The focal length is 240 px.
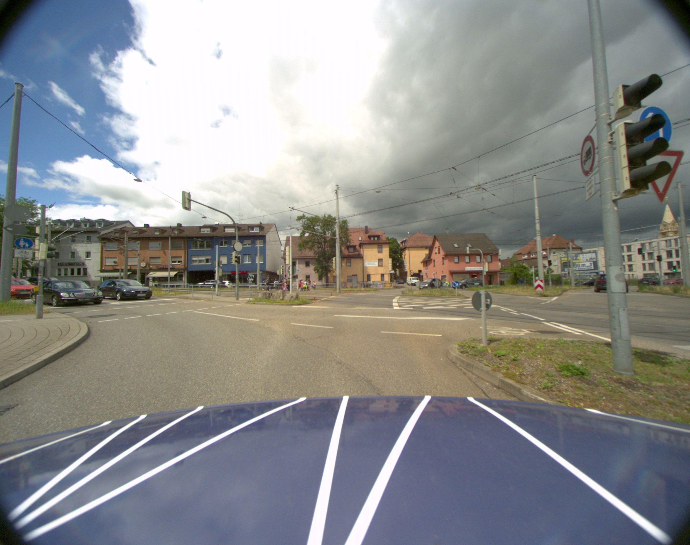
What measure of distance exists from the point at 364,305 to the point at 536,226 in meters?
19.6

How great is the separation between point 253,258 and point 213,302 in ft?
101

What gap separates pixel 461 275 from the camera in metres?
45.9

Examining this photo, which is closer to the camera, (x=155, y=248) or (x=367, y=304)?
(x=367, y=304)

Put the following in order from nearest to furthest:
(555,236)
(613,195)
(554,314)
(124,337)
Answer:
(613,195)
(124,337)
(554,314)
(555,236)

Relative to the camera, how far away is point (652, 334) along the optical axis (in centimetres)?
663

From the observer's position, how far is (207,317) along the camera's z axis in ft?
34.2

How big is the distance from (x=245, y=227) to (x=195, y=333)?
45.6m

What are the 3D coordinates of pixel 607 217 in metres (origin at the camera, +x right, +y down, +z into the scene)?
(3.23, -0.72, 3.00)

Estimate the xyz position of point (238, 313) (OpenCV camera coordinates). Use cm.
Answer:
(-503, 178, 1126)

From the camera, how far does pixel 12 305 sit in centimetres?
1064

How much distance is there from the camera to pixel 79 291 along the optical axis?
1383cm

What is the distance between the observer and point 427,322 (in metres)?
8.80

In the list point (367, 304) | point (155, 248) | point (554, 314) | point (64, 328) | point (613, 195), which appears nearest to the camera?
point (613, 195)

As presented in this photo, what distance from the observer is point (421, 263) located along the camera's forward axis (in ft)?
234

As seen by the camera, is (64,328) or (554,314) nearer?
(64,328)

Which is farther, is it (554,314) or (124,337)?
(554,314)

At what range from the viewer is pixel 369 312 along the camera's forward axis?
11.4m

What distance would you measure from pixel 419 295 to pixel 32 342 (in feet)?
59.6

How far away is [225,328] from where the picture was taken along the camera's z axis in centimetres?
811

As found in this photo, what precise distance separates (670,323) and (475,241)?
146ft

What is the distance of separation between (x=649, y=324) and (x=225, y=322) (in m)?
14.3

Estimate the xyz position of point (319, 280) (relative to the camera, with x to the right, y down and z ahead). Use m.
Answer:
(-4.95, 0.94, 45.09)
